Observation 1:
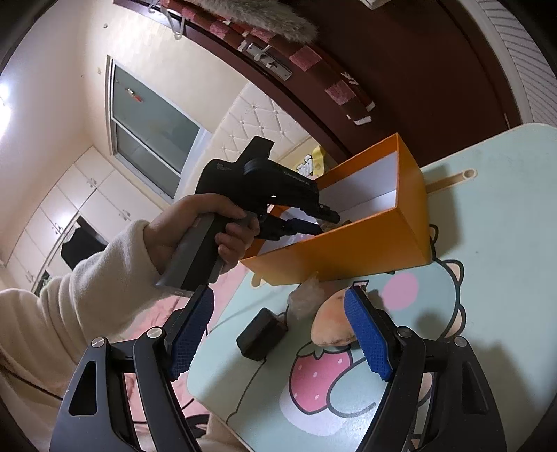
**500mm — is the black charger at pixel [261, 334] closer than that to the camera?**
yes

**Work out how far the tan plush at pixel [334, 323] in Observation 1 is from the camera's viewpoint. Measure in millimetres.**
About 146mm from the camera.

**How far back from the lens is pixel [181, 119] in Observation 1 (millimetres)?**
Its depth is about 1011mm.

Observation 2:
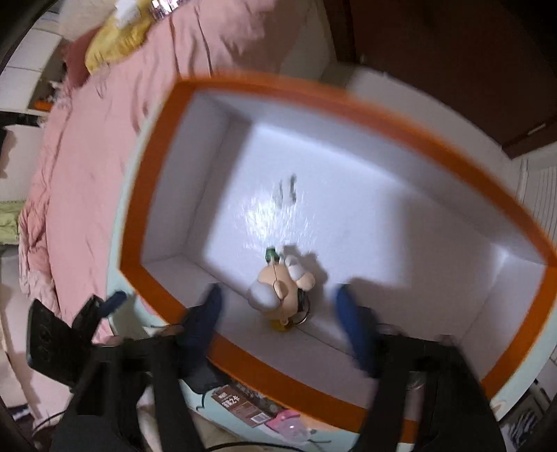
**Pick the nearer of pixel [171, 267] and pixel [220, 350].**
Pixel [220, 350], I think.

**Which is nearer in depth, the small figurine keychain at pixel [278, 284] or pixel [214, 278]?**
The small figurine keychain at pixel [278, 284] is the nearer one.

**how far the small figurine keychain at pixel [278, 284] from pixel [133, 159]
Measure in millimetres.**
roughly 220mm

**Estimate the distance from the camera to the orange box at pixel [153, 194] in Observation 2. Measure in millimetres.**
It's 113mm away.

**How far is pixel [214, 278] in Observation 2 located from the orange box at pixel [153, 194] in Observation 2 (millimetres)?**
approx 80mm

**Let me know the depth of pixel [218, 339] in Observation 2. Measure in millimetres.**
That's 104mm.

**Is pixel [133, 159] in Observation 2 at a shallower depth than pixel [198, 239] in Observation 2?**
no

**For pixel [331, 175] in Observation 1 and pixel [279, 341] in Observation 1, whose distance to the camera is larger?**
pixel [331, 175] in Observation 1

